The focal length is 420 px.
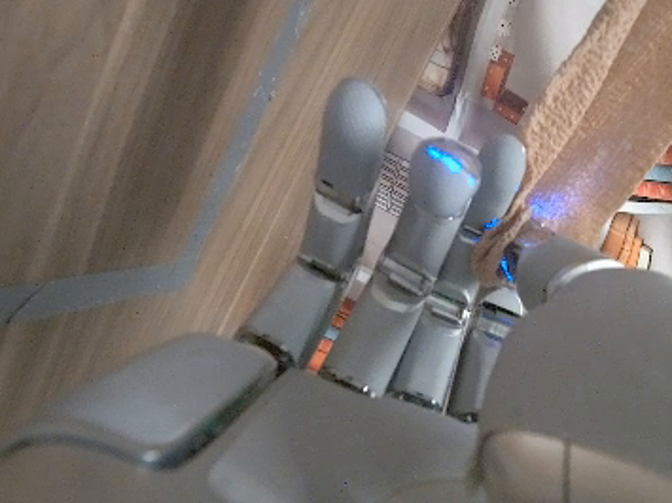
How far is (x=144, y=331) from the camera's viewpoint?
294mm

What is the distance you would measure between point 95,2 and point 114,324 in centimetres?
15.2

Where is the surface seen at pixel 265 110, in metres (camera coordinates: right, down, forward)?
(-0.037, -0.076, 0.281)

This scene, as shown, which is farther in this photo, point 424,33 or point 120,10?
point 424,33

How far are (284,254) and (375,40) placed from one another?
187 millimetres

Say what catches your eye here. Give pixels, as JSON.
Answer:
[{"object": "tan band", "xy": [638, 78]}]

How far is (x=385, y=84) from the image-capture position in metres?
0.415

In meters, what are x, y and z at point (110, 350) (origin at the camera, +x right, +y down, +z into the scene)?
(-0.122, 0.054, 0.276)

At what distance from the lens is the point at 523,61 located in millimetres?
452

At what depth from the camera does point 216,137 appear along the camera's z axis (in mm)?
257

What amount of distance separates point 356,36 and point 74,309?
235mm

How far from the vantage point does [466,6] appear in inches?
18.65

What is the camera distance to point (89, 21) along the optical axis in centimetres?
17.5

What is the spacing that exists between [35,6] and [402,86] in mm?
344

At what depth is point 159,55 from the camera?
0.203 metres

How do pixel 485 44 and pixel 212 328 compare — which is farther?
pixel 485 44

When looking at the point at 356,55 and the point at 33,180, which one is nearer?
the point at 33,180

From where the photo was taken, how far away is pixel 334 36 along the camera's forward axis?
0.989ft
